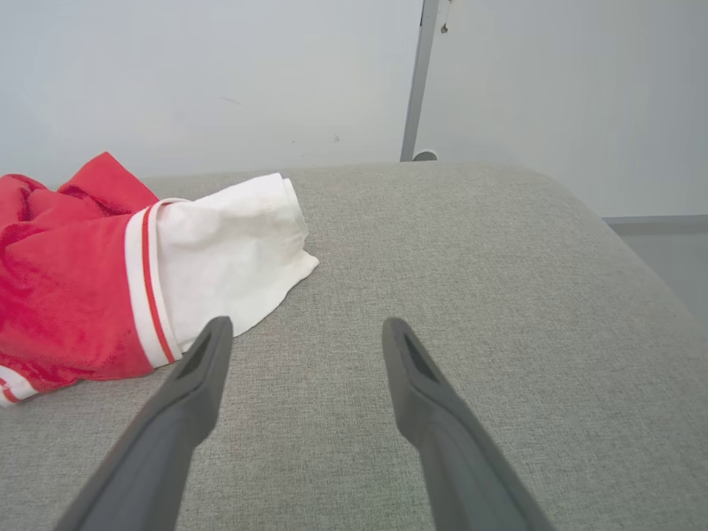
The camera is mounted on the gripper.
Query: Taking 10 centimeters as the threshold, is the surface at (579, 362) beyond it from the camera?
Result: Yes.
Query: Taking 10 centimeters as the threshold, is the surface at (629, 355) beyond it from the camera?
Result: Yes.
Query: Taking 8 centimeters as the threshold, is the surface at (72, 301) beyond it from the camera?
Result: Yes.
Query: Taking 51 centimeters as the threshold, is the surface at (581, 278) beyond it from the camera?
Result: No.
